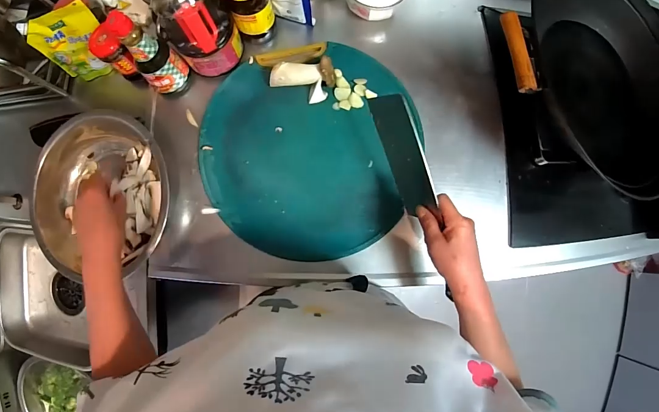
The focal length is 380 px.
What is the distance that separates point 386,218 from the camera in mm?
580

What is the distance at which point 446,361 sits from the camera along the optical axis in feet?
0.957

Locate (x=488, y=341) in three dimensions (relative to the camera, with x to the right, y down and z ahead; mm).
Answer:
(205, 173, 423)

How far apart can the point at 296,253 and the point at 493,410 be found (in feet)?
1.298

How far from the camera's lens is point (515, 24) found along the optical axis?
0.384 meters

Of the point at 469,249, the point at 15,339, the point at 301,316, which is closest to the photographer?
the point at 301,316

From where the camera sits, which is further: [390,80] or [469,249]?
[390,80]

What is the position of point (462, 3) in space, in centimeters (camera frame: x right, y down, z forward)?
(27.4, -37.7, 61.9)

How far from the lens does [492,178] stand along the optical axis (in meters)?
0.600

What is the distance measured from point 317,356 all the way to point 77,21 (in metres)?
0.583

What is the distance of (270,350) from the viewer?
0.956ft

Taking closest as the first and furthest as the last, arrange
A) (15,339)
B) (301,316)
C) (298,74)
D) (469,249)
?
(301,316)
(469,249)
(298,74)
(15,339)

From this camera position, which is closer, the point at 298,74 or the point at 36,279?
the point at 298,74

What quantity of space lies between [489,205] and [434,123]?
0.167 metres

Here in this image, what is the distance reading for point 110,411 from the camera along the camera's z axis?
0.715 feet

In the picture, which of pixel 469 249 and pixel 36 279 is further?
pixel 36 279

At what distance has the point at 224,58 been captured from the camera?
539 mm

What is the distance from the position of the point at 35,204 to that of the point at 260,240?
1.336 ft

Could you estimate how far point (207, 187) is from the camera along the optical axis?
0.578 metres

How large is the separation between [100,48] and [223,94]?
8.72 inches

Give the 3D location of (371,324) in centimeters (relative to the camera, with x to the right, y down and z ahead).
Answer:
(4.2, 11.1, 33.9)

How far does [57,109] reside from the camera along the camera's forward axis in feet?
2.002

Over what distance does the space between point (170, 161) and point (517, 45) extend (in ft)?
1.836
